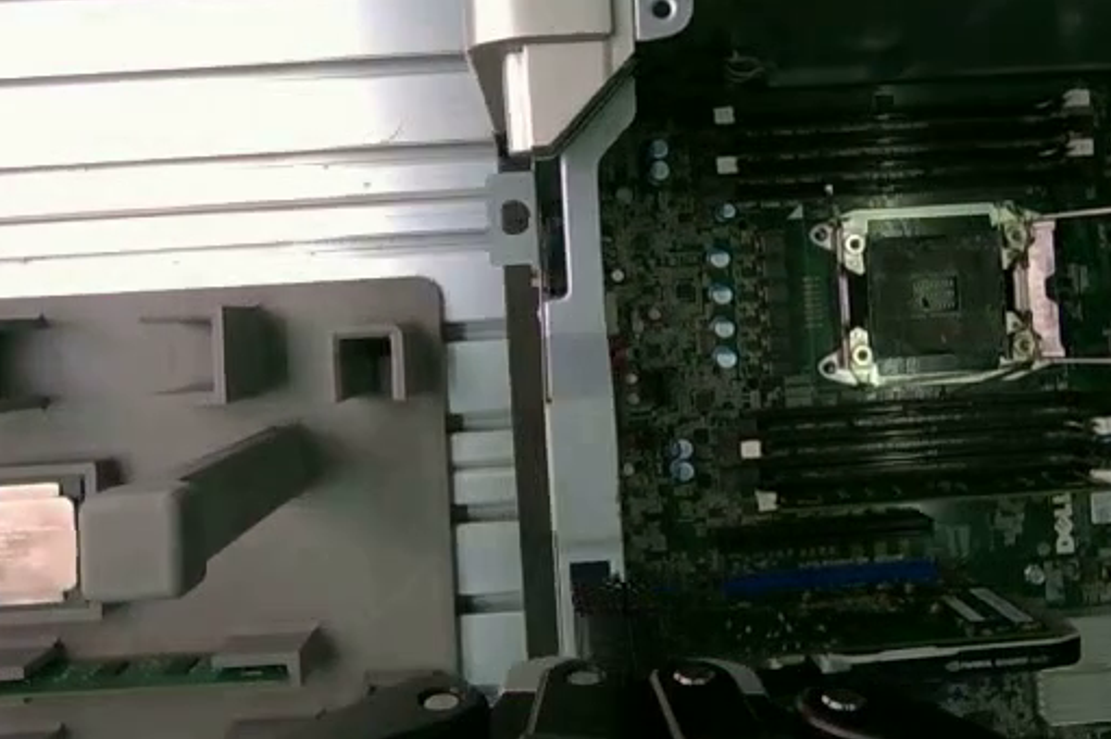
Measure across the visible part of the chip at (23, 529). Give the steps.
True size ≈ 5.0 cm
Endpoints: (23, 485), (23, 605)
Size in pixels = 605 - 485 = 120 px
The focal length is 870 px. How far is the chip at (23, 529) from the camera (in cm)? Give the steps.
Depth = focal length · true size / size in pixels = 870 · 5.0 / 120 = 36.2 cm
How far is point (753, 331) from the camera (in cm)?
36.2
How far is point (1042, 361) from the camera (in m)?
0.363
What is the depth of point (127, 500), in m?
0.232
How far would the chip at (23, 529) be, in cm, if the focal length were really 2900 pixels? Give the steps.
Depth = focal length · true size / size in pixels = 2900 · 5.0 / 120 = 120.8 cm
